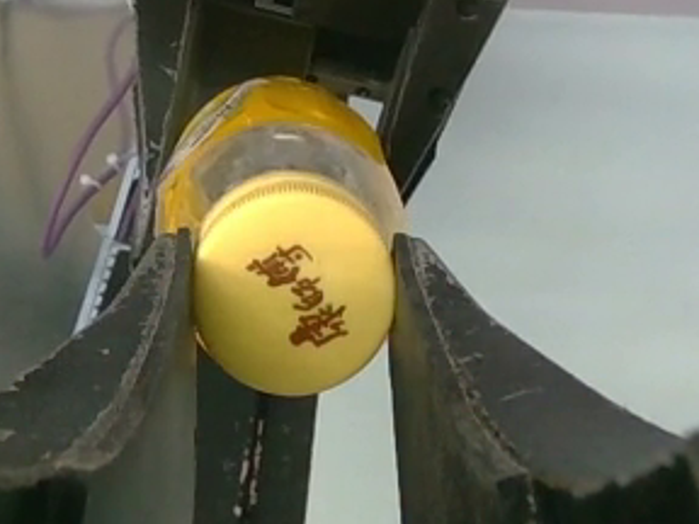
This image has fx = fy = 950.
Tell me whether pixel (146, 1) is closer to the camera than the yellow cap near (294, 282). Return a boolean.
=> false
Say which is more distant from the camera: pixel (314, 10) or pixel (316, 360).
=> pixel (314, 10)
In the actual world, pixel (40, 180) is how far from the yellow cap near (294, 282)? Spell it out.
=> six hundred thirty-six millimetres
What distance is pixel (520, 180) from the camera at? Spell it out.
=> seven hundred twenty-five millimetres
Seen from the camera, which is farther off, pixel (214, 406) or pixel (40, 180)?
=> pixel (40, 180)
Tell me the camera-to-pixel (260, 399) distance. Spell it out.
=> six hundred ten millimetres
